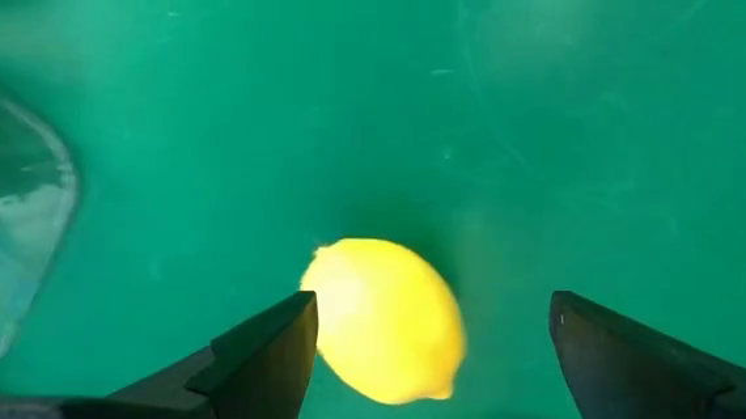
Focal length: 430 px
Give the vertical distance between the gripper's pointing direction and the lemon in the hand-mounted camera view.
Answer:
Down: 2.6 cm.
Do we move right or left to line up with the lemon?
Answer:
Left.
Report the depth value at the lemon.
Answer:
~14.4 cm.
